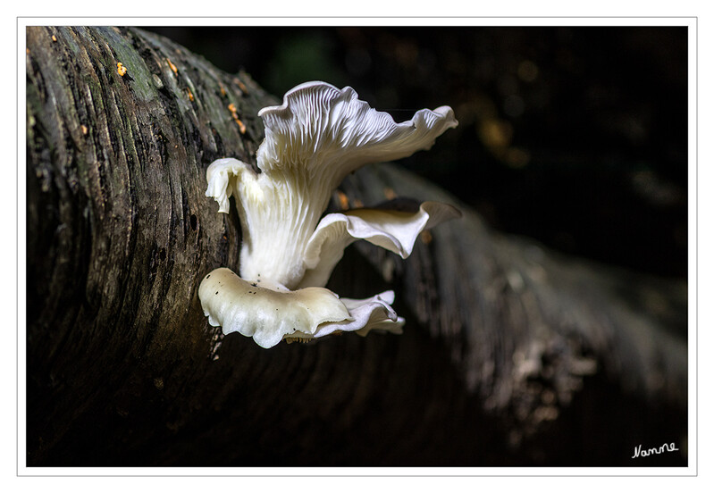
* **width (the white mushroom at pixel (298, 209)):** 12.9 centimetres
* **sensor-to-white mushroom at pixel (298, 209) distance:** 30.7 centimetres
